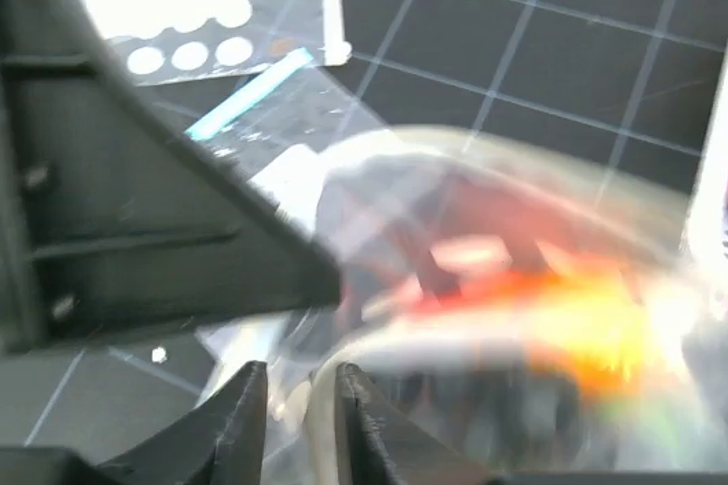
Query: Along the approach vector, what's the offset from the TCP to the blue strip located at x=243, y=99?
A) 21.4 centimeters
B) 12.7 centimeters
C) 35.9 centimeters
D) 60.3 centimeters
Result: C
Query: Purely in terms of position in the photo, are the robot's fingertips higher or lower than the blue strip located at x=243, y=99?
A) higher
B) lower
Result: B
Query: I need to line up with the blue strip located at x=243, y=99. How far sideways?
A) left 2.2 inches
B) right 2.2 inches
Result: A
